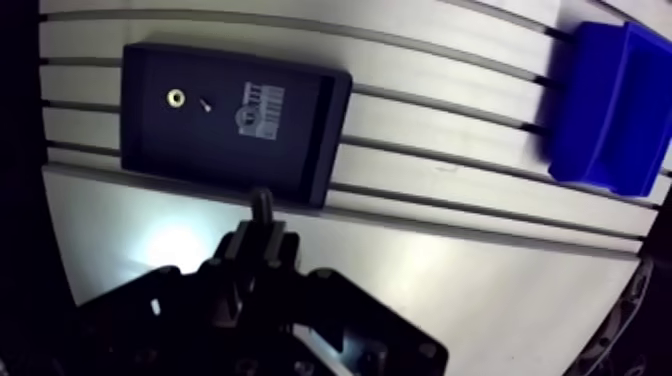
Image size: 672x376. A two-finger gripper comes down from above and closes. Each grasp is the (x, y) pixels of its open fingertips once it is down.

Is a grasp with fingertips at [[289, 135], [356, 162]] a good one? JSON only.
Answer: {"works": true}

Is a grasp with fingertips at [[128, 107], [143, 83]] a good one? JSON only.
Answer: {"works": false, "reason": "too_narrow"}

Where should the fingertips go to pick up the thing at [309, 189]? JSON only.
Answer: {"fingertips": [[219, 195], [222, 171]]}

